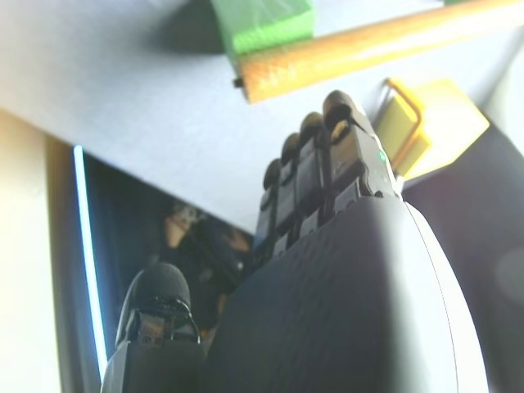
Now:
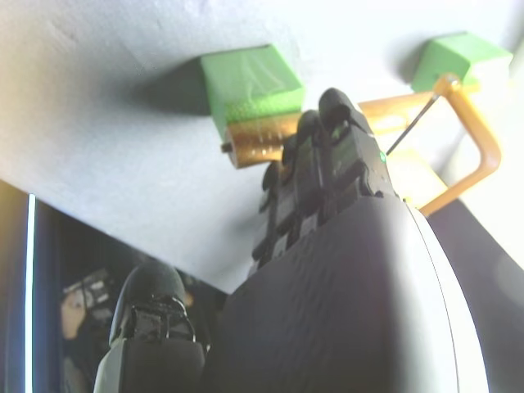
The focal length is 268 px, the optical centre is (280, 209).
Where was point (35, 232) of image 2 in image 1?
[85, 184]
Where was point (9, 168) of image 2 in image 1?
[50, 120]
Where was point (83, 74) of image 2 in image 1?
[98, 21]
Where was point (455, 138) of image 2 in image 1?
[502, 63]
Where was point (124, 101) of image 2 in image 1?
[140, 45]
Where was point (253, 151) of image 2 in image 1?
[264, 85]
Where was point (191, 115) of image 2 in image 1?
[205, 55]
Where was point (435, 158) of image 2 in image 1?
[478, 87]
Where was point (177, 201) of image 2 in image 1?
[203, 147]
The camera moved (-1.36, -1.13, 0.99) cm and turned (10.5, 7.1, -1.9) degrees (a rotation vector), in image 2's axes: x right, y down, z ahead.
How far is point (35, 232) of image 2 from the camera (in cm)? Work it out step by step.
In image 1: (85, 184)
Lens distortion: small
With the camera's turn undone = (85, 184) rotated by (-10.5, -7.1, 1.9) degrees = (30, 226)
Disparity in y = 226 - 232 = -6 px, too small to triangulate
Estimated depth ≈ 47.3 cm
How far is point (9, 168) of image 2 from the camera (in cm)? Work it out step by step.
In image 1: (50, 120)
Lens distortion: too large to triangulate
Estimated depth ≈ 21.0 cm
